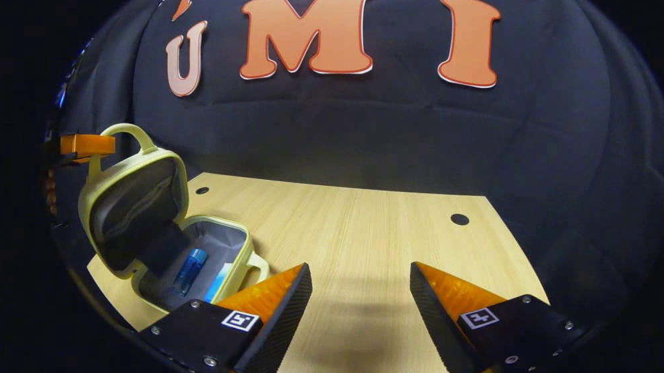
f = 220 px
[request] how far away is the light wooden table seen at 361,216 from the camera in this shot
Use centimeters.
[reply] 54.9
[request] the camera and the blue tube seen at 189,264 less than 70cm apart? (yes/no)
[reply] yes
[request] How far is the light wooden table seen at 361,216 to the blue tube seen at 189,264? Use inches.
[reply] 17.3
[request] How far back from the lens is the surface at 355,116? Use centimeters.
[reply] 51.2
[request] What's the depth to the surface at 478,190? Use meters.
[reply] 0.557
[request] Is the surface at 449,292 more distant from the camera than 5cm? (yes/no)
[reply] yes
